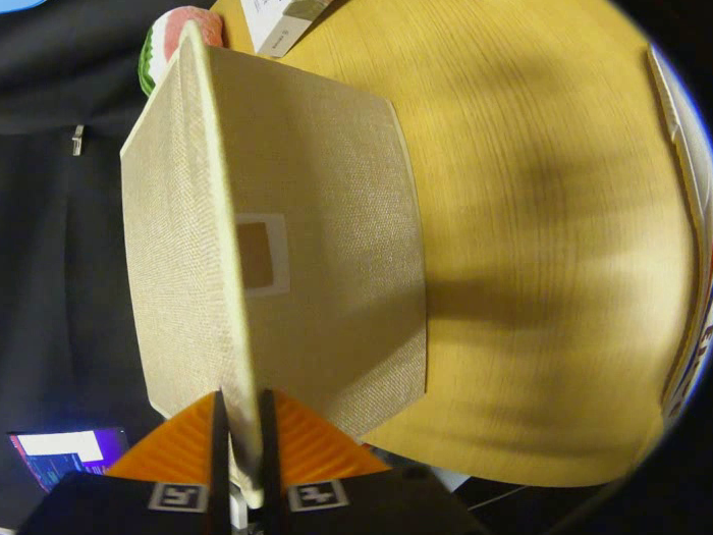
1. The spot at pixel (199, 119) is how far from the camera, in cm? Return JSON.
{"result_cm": 11.4}
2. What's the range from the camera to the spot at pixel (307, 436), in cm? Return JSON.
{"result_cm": 10.3}
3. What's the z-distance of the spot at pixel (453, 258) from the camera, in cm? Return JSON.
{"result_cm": 25.7}
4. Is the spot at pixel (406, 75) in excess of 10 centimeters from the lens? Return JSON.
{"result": true}
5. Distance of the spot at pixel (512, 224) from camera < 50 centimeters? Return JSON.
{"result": true}
